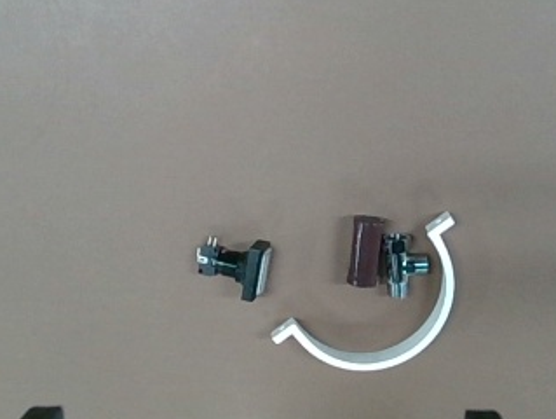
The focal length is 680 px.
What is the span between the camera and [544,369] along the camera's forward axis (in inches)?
25.35

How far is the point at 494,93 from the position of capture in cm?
59.2

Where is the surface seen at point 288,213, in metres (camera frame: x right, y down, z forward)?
(0.010, 0.004, 0.624)

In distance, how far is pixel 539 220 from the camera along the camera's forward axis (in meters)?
0.613

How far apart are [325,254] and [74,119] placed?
25.9 cm

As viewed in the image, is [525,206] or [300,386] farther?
[300,386]

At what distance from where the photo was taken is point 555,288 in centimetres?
62.6

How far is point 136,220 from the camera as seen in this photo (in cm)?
63.3

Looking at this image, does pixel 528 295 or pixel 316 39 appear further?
pixel 528 295

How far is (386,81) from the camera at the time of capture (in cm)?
59.4

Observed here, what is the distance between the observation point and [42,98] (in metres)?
0.613

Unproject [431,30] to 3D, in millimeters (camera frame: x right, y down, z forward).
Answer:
(135, -157, 583)

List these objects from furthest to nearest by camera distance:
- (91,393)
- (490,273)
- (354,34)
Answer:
(91,393) → (490,273) → (354,34)

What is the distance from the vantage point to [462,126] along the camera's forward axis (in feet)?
1.966

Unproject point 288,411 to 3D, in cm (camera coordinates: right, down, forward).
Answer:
(1.1, 19.7, 66.6)

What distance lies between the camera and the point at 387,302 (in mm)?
638

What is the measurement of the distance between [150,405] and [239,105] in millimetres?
307

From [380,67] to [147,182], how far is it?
0.236 meters

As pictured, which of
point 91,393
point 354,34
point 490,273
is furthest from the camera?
point 91,393

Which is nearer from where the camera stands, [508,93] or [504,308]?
[508,93]

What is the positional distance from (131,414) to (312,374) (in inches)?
7.23

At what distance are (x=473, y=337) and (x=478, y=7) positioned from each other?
30.5 centimetres

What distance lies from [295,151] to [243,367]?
8.52 inches
